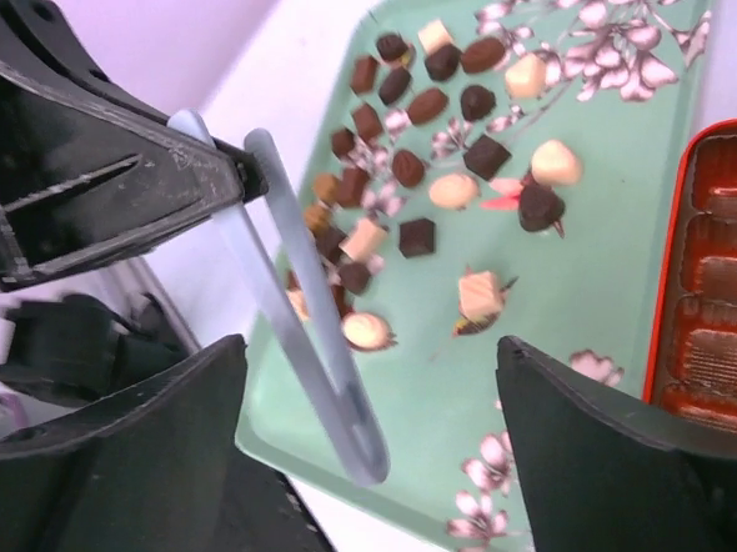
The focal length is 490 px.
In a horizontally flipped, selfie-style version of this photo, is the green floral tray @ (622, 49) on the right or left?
Left
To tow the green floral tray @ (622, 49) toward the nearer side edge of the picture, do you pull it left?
No
